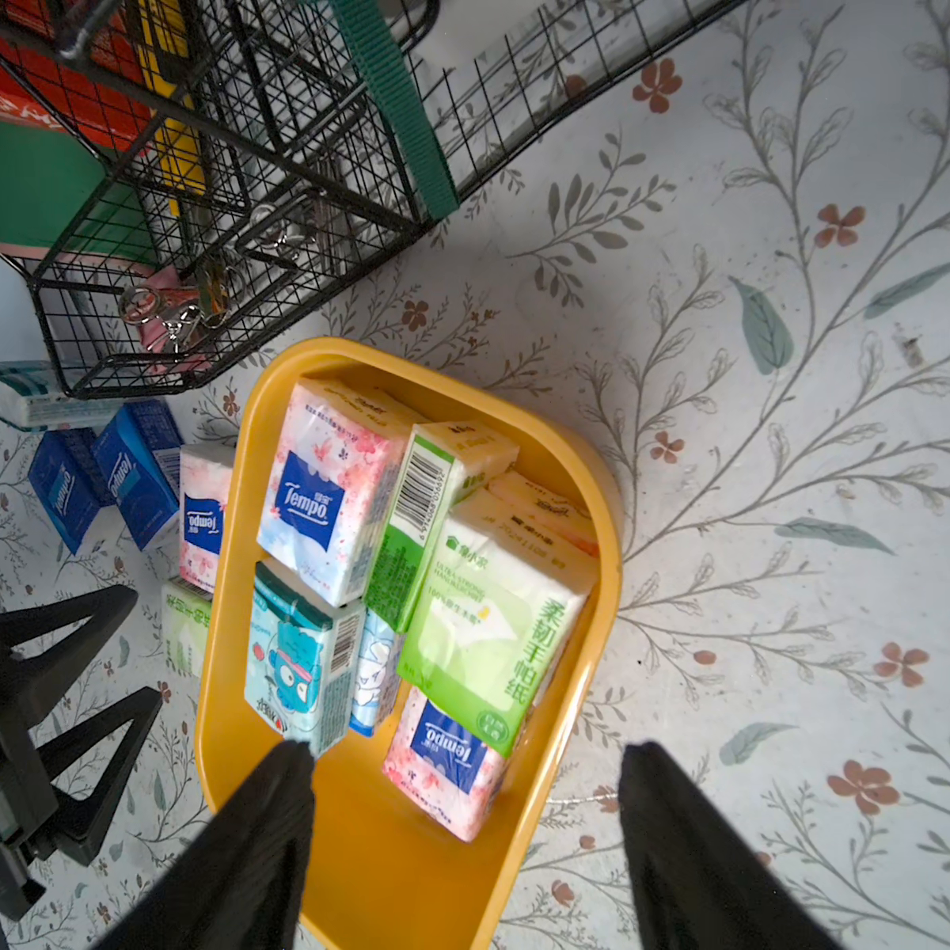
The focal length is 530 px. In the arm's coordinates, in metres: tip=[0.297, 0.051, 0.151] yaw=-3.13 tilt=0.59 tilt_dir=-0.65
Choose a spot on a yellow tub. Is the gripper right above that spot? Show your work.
Yellow tub: pixel (385, 872)
Spot straight below the gripper: (593, 614)
Gap right in the picture: about -0.110 m
Gap up in the picture: about -0.160 m
Picture right, in the arm's axes = (cos(yaw), sin(yaw)) = (cos(-3.13), sin(-3.13)) = (-1.000, -0.012)
Picture up, in the arm's axes = (-sin(yaw), cos(yaw)) = (0.012, -1.000)
Move = gap right * picture right + gap up * picture up = -0.110 * (-1.000, -0.012) + (-0.160) * (0.012, -1.000) = (0.108, 0.161) m
New position = tip + move = (0.297, 0.051) + (0.108, 0.161) = (0.405, 0.212) m
Length of the move = sqrt(0.108^2 + 0.161^2) = 0.194 m
Lined up (within 0.02 m)? 0.194 >= 0.02, so no
